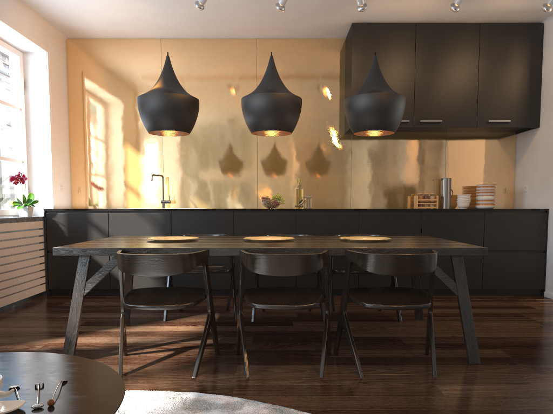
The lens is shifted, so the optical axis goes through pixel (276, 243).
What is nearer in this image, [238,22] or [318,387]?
[318,387]

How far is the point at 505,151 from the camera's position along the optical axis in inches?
214

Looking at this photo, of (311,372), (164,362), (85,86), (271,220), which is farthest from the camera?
(85,86)

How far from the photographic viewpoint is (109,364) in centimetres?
277

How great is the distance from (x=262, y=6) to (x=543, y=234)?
3.55 meters

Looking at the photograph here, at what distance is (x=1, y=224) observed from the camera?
408cm

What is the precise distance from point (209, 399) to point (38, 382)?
1145mm

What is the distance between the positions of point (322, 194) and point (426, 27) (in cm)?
202

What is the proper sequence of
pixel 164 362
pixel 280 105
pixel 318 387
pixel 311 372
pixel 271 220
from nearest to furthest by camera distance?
pixel 318 387
pixel 311 372
pixel 164 362
pixel 280 105
pixel 271 220

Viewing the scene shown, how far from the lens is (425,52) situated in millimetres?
4885

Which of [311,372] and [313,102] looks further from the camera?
[313,102]

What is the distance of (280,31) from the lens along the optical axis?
16.8 ft

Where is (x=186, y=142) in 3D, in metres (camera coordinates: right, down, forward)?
(-1.03, -1.15, 5.42)

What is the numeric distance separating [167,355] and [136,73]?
367 cm

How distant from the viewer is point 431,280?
273 cm

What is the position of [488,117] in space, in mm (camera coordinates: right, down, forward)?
(2191, -1301, 4936)

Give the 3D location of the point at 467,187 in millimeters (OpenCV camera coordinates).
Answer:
(2184, -630, 5464)

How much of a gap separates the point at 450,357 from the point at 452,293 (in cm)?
213

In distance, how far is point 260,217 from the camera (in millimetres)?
4788

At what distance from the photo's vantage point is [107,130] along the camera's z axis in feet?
17.8

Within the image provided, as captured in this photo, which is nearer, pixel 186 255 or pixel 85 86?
pixel 186 255

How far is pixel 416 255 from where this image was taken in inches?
96.8

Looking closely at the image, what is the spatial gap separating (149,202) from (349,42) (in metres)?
2.81
